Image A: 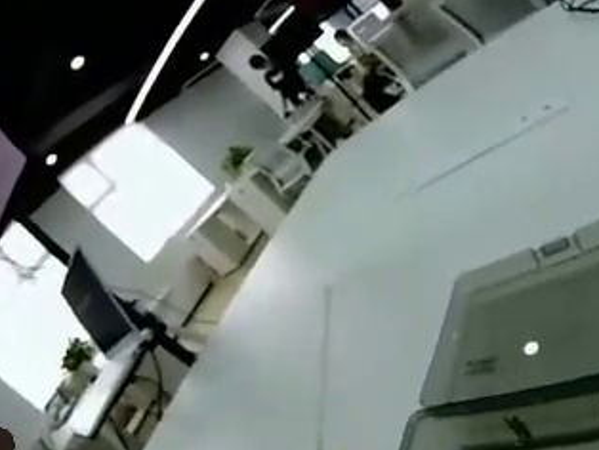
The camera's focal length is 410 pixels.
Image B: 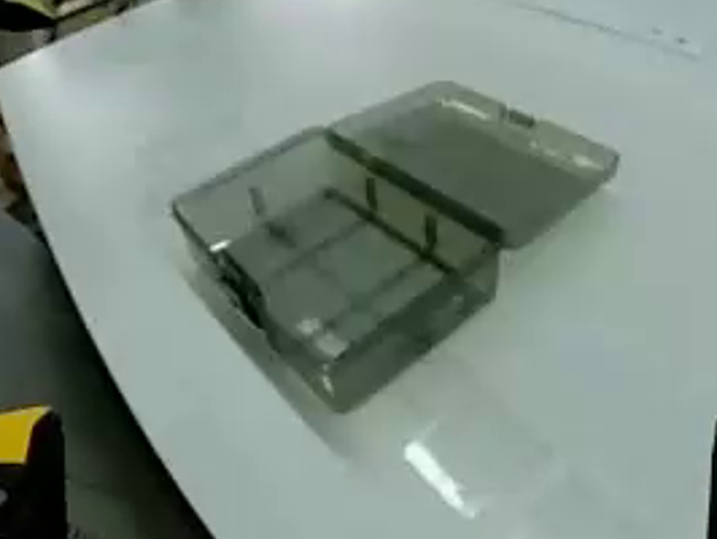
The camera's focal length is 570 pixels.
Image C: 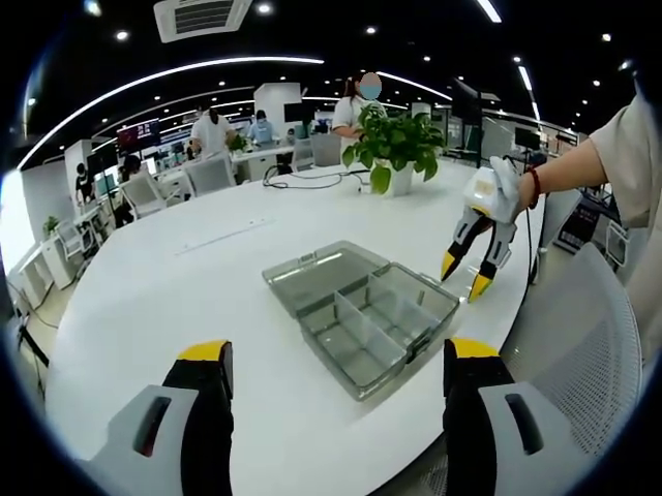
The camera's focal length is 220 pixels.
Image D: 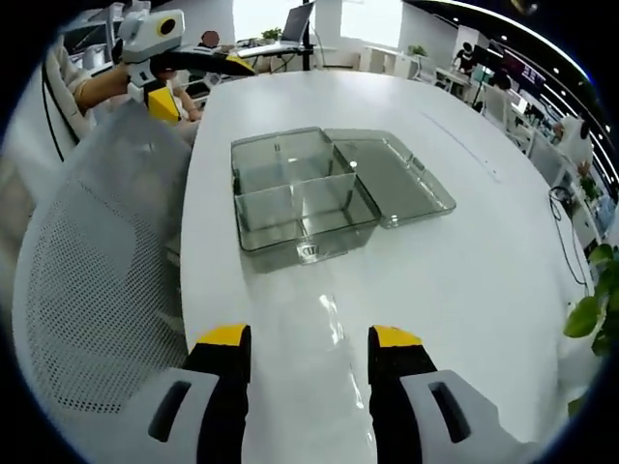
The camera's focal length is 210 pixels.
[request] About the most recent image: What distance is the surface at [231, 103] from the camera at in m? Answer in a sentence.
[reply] From the lens, the surface at [231, 103] is about 0.4 m away.
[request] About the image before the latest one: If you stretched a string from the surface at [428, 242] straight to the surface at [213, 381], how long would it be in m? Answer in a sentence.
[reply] A straight line from the surface at [428, 242] to the surface at [213, 381] would be 0.5 m long.
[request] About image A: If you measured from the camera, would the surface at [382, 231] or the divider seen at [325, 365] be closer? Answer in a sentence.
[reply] Checking the surface at [382, 231] against the divider seen at [325, 365], the one with less depth is the divider seen at [325, 365].
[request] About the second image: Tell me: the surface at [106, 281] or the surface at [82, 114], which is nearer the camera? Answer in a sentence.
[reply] Between the surface at [106, 281] and the surface at [82, 114], the one that comes first in depth is the surface at [106, 281].
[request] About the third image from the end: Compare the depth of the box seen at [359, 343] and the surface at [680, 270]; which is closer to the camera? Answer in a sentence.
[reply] Measured from the camera, the closer of the box seen at [359, 343] and the surface at [680, 270] is the box seen at [359, 343].
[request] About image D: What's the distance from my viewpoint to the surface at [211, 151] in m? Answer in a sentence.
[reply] The surface at [211, 151] lies at roughly 0.3 m from the camera.
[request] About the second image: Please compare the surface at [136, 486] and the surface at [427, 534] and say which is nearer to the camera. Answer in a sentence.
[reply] Of the surface at [427, 534] and the surface at [136, 486], the one nearer the lens is the surface at [427, 534].
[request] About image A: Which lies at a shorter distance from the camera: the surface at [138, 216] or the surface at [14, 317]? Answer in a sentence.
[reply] From the camera's viewpoint, the closer of the surface at [138, 216] and the surface at [14, 317] is the surface at [14, 317].
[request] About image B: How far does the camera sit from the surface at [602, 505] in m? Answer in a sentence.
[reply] From the lens, the surface at [602, 505] is about 0.2 m away.
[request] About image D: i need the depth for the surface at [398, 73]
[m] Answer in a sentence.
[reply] From the lens, the surface at [398, 73] is about 2.5 m away.
